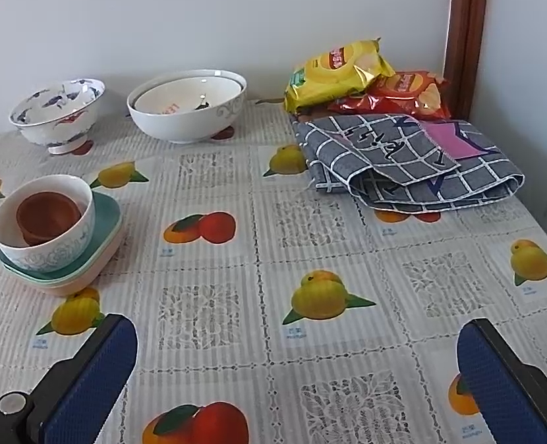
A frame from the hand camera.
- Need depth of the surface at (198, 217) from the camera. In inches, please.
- It's about 19 inches away.
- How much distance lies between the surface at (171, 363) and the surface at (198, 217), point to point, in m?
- ~0.20 meters
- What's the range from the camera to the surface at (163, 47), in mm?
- It's about 680 millimeters away.
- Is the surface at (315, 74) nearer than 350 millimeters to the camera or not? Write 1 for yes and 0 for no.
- 0
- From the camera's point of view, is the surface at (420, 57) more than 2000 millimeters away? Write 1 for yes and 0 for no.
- 0
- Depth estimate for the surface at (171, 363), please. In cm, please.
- 33 centimeters, roughly.
